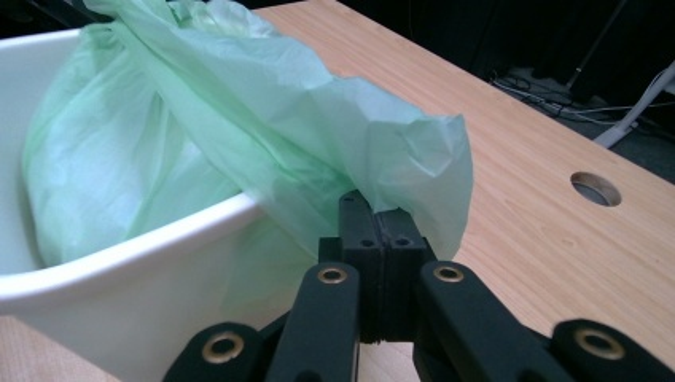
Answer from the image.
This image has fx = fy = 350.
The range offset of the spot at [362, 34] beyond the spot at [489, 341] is 0.502 m.
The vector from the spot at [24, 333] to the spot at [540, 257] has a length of 0.369 m.
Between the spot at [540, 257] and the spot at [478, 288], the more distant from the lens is the spot at [540, 257].
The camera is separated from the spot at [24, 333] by 0.207 m.
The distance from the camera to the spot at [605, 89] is 1.738 m.
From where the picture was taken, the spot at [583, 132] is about 1.608 m away.
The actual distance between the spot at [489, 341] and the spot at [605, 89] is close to 2.218 m.
